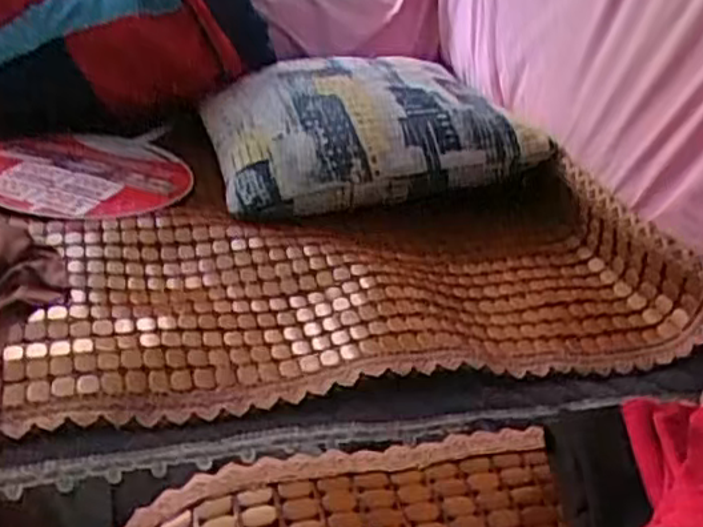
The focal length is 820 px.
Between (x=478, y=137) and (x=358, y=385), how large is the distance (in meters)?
0.428

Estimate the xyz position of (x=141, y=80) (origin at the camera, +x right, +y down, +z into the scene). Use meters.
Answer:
(-0.285, -0.249, 1.130)

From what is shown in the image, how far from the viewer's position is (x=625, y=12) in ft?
3.018

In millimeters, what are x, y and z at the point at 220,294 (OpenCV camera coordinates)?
(-133, 32, 841)

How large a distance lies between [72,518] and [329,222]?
1.468 ft

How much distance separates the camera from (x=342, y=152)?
3.258 feet

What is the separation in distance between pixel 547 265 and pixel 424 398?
12.15 inches

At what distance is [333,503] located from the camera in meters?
0.584

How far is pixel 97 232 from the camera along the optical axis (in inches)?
35.75

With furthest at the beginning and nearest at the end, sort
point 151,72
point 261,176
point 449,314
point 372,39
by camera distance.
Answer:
point 372,39, point 151,72, point 261,176, point 449,314

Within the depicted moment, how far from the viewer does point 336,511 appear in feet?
1.898

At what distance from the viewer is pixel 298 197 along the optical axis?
98.2 cm

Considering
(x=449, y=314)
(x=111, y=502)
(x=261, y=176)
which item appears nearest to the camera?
(x=111, y=502)

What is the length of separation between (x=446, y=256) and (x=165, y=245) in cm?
31.5

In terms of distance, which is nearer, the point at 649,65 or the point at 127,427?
the point at 127,427

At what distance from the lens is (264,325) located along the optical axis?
799 mm

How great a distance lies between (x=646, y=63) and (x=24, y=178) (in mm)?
723

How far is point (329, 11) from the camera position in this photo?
47.68 inches

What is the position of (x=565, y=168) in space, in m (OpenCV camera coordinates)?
(0.262, -0.117, 0.995)

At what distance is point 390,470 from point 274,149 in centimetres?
50.2

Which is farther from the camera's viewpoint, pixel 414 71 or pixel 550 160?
pixel 414 71

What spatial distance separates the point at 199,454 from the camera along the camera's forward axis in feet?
2.216

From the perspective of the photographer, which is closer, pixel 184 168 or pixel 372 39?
pixel 184 168
